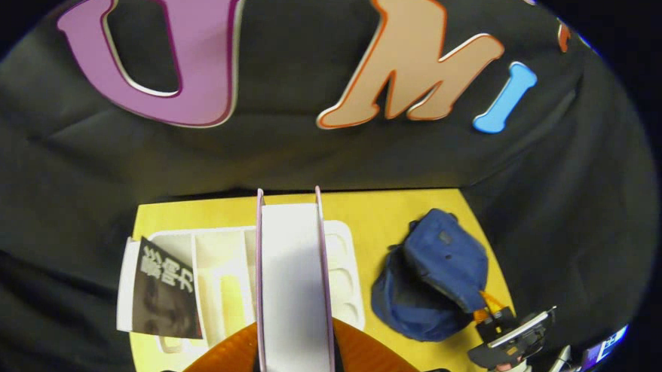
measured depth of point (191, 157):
16 in.
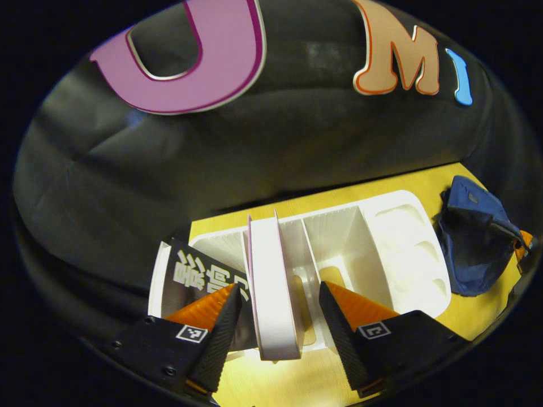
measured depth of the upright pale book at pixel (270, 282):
5 in.
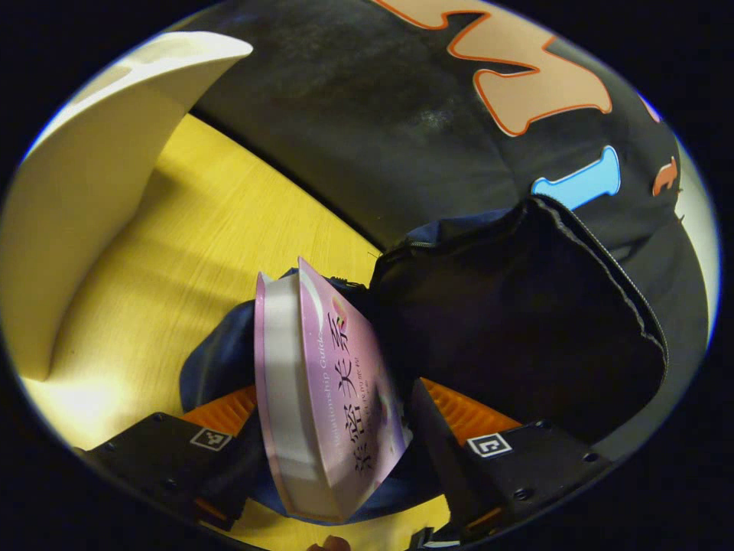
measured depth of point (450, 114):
10 in.
